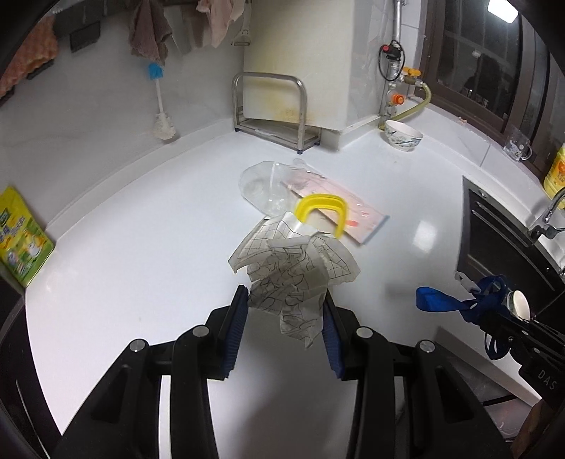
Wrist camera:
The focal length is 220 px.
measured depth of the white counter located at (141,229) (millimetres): 285
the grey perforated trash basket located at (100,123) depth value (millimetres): not visible
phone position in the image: no phone visible
